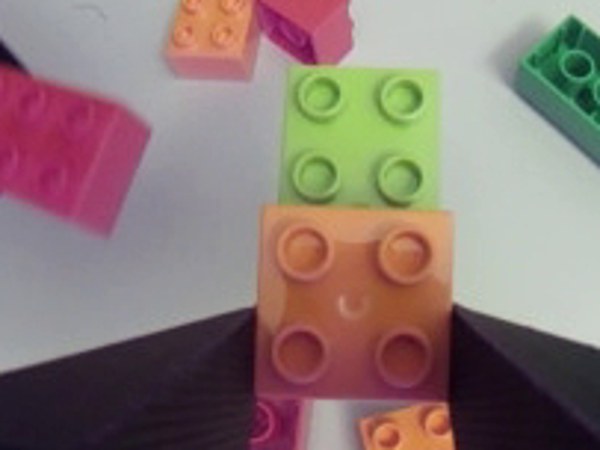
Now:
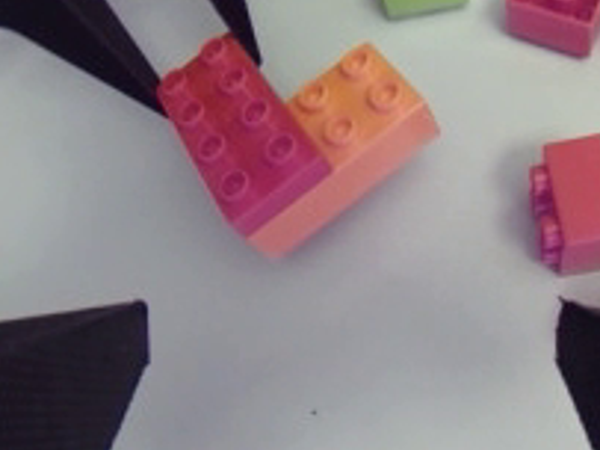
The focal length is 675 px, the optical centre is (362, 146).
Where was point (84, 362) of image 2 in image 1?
on the gripper
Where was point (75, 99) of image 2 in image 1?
out of view
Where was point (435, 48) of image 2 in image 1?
hidden
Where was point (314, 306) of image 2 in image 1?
out of view
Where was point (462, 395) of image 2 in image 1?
out of view
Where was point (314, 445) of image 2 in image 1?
out of view
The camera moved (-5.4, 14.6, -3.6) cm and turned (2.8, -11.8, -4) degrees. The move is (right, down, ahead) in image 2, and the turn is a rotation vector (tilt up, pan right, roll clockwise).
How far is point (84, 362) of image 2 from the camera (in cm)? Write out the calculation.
Match in image 1: it moves with the camera, so can't triangulate
Estimated depth: about 8.5 cm
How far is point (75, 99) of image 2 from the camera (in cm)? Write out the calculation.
Match in image 1: out of view, so can't triangulate
Estimated depth: about 28.1 cm
